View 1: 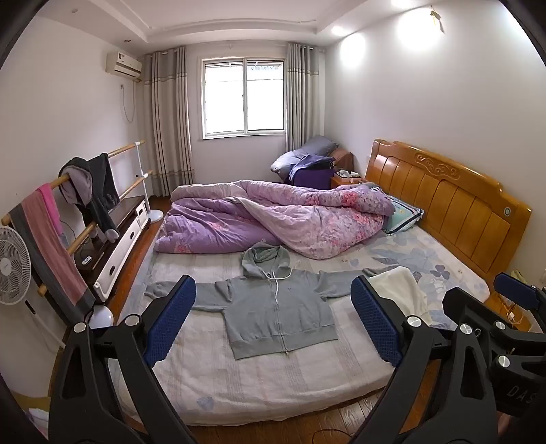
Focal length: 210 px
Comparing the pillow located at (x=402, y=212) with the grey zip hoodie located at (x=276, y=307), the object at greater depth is the pillow.
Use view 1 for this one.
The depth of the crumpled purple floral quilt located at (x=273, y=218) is 123cm.
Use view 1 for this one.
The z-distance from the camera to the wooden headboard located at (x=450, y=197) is 107cm.
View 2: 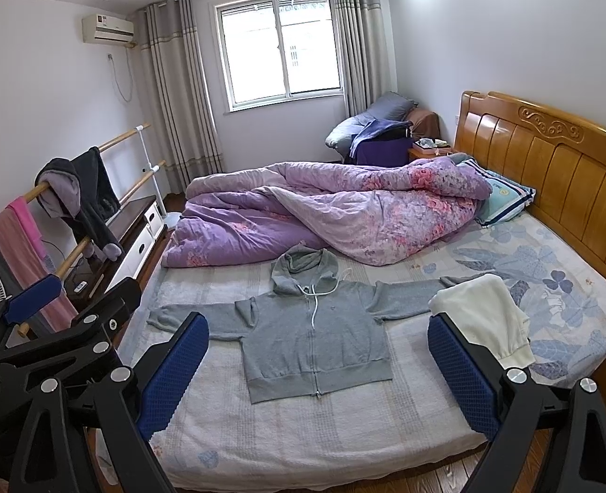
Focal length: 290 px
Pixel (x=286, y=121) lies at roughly 307cm from the camera.
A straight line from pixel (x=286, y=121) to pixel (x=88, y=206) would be 233cm long.
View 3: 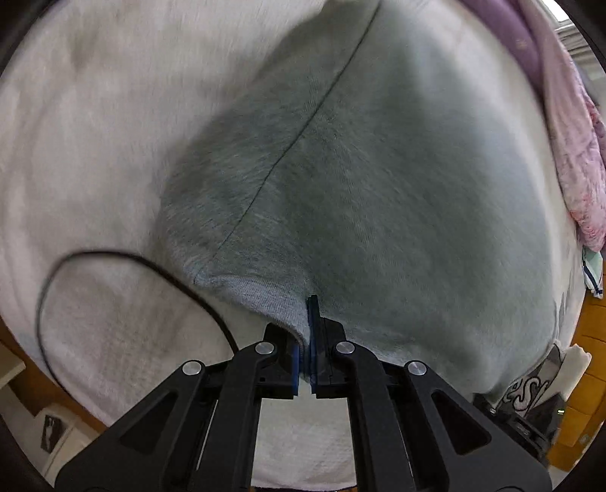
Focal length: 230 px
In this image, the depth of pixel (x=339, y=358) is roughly 7cm.
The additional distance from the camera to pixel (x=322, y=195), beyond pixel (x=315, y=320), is 3cm.
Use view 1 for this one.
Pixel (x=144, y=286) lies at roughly 87cm from the camera.
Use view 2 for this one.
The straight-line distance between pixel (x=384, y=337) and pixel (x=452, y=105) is 207cm.
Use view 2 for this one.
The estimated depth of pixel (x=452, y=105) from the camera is 196cm.
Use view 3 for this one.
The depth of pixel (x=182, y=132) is 12cm.
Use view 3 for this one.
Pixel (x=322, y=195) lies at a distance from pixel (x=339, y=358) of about 9cm.
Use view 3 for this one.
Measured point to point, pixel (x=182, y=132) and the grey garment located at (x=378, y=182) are 13cm apart.
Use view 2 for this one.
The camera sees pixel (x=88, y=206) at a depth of 141cm.
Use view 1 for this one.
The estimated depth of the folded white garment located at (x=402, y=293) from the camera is 70cm.
